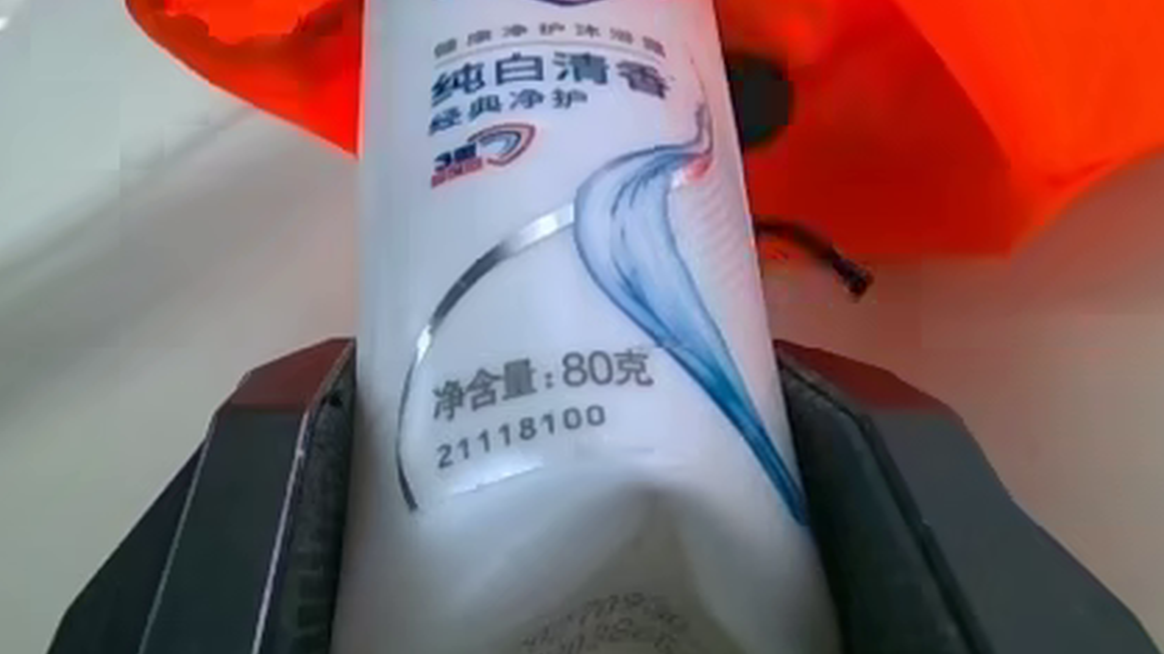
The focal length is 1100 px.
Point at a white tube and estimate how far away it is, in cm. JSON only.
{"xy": [577, 307], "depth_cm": 7.8}
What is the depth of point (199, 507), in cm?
6.8
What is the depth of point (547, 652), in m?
0.070
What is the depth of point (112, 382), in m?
0.247
